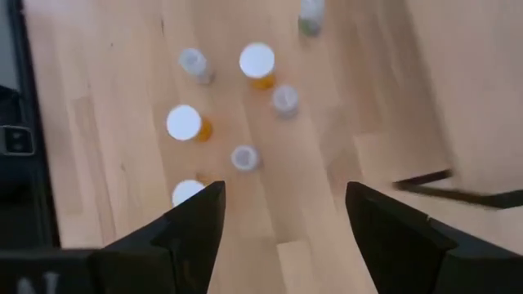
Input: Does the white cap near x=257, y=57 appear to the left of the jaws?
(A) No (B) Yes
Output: B
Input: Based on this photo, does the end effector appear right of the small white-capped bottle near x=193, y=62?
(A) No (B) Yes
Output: B
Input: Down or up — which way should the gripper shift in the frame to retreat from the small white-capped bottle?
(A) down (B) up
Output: A
